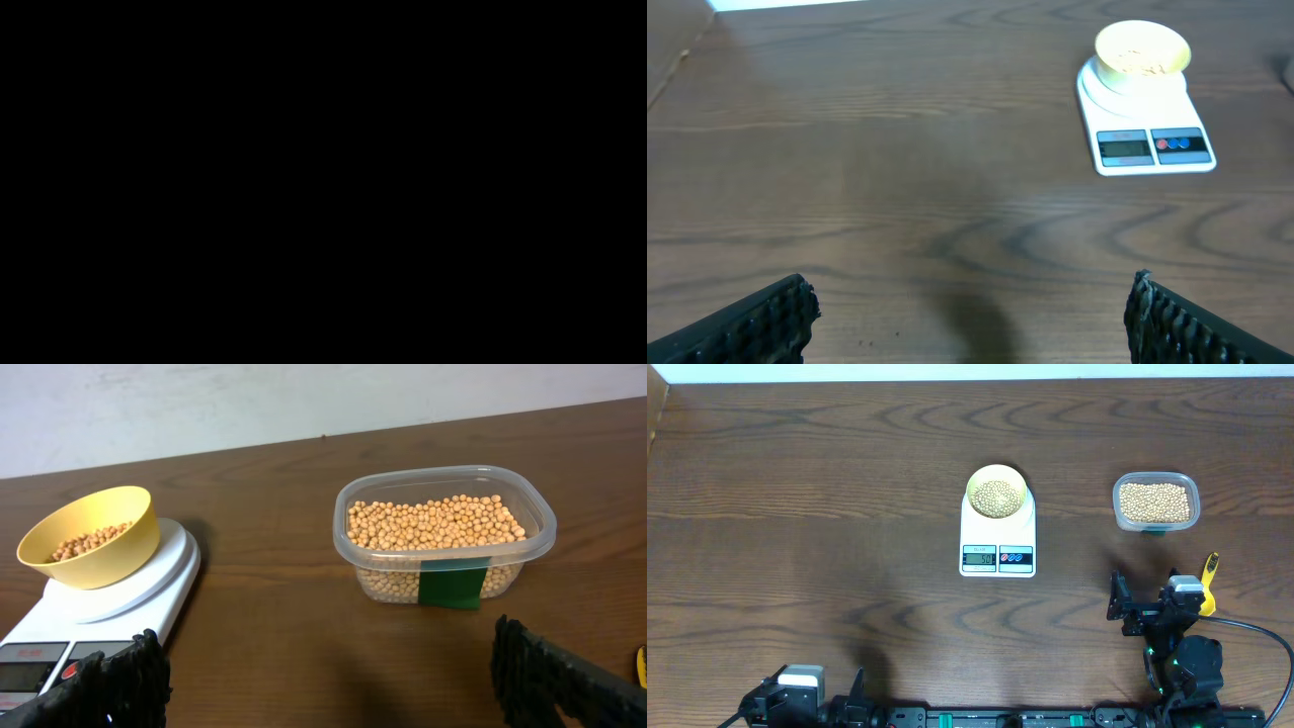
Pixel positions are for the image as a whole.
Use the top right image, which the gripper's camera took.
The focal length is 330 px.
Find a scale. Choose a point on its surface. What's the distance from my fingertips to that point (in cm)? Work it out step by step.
Where the fingertips would meet: pixel (969, 298), depth ≈ 9.5 cm
Scale: pixel (1092, 97), depth ≈ 46.5 cm
Ahead = object depth - fingertip depth = 46.5 - 9.5 = 37.0 cm
Right of the fingertips ≈ 17.0 cm
Down from the fingertips ≈ -15.6 cm
Distance = sqrt(ahead^2 + right^2 + down^2) = sqrt(37.0^2 + 17.0^2 + (-15.6)^2) = 43.6 cm
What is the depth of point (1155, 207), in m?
0.405
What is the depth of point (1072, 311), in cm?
34.6
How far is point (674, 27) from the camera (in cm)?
61.2
